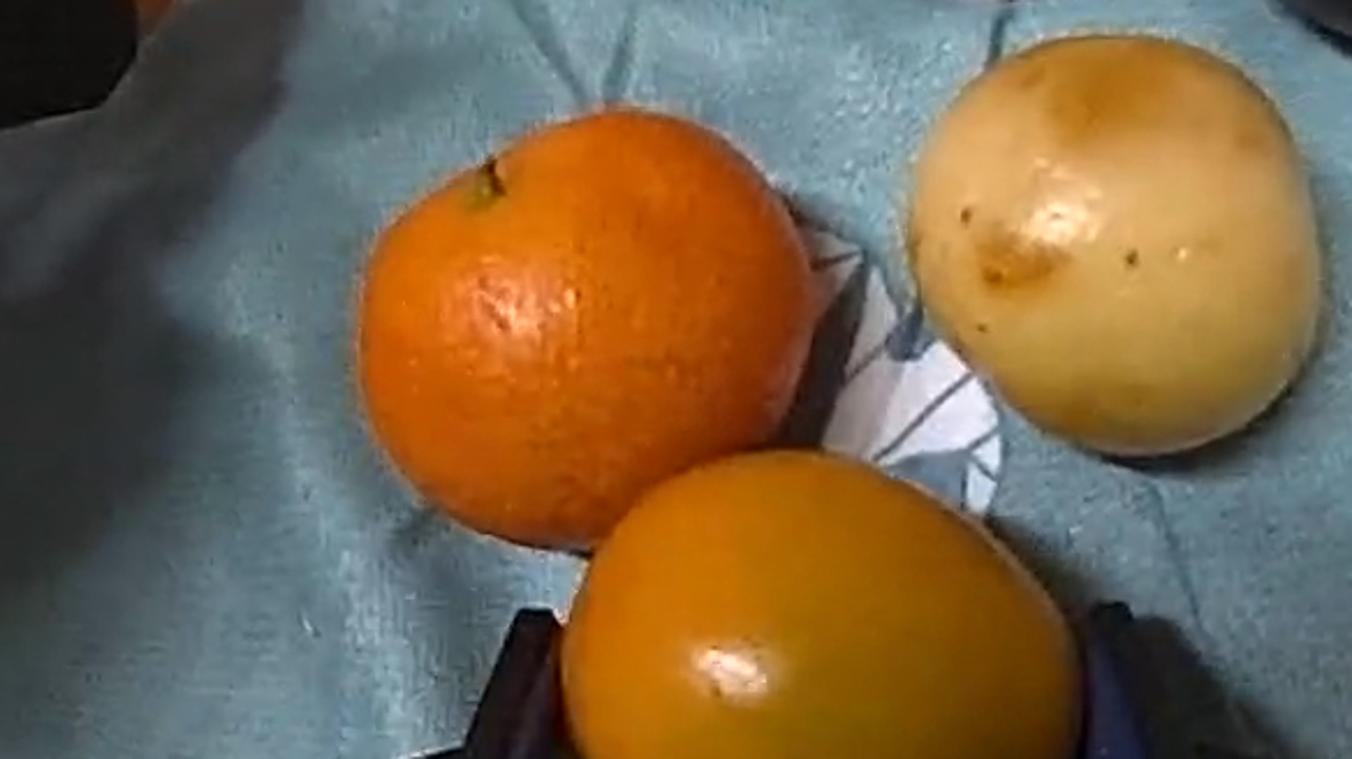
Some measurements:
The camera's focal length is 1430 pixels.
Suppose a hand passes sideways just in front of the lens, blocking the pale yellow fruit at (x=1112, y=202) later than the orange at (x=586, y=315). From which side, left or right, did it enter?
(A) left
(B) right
A
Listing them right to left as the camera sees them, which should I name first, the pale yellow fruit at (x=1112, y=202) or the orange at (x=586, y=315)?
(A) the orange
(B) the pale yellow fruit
B
